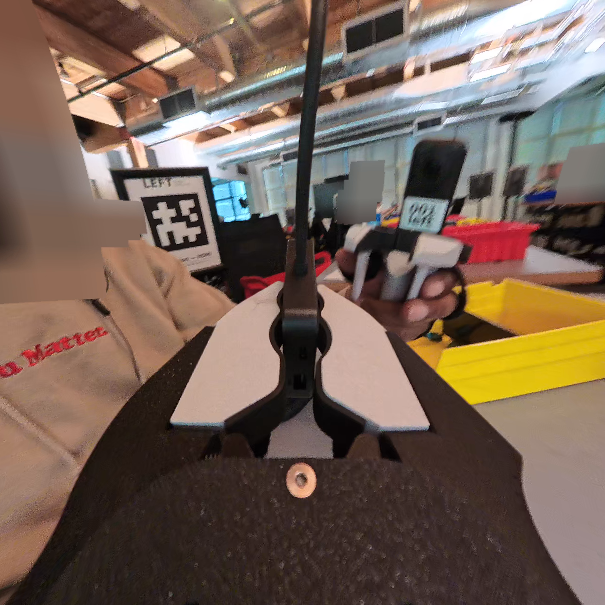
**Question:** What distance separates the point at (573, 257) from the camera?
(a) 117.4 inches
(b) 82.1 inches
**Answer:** a

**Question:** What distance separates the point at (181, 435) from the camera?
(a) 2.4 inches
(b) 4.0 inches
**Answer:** a

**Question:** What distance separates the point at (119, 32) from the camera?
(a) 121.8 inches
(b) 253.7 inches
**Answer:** a

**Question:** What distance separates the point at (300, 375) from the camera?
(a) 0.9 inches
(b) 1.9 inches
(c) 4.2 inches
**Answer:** c

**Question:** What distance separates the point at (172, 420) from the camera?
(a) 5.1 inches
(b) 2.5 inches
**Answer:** b

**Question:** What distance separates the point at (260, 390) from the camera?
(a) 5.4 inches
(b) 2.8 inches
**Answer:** b

